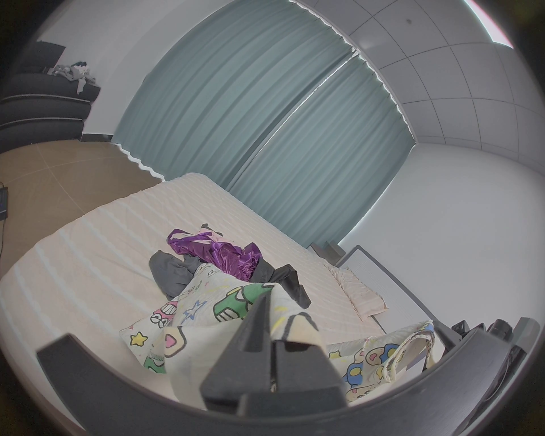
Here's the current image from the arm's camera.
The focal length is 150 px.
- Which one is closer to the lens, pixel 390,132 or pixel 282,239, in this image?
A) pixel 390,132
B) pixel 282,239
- B
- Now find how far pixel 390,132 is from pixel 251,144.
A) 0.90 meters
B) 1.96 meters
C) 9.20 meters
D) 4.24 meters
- B
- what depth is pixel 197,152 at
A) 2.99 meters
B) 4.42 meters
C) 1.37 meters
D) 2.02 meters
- C
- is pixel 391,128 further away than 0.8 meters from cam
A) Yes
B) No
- A
